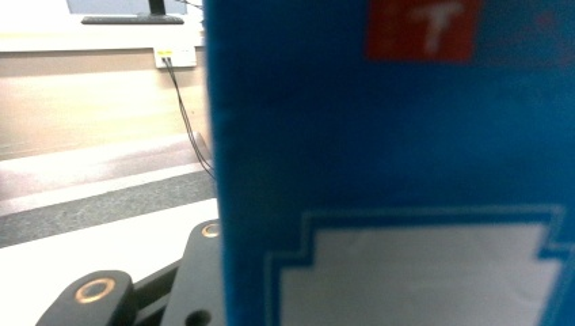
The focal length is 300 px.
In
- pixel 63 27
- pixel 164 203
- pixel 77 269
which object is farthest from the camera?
pixel 164 203

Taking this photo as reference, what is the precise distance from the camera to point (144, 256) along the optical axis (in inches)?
14.30

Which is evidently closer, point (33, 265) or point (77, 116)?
point (33, 265)

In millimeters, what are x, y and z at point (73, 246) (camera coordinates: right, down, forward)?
(-269, 104, 366)

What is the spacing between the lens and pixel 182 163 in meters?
1.556

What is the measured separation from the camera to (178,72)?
4.369 ft

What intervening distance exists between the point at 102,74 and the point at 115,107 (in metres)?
0.150

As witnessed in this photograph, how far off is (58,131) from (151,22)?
0.614m

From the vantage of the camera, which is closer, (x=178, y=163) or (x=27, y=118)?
(x=27, y=118)

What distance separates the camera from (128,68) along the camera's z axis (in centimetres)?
123.8

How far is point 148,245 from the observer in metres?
0.378

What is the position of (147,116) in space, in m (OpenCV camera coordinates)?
(-0.654, -0.219, 1.364)

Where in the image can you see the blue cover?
(395,163)

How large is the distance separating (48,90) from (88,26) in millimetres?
298

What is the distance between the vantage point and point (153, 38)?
4.004ft

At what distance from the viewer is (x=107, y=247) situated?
1.211 ft

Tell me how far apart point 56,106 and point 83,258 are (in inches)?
44.74

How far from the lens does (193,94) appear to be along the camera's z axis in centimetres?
140.7
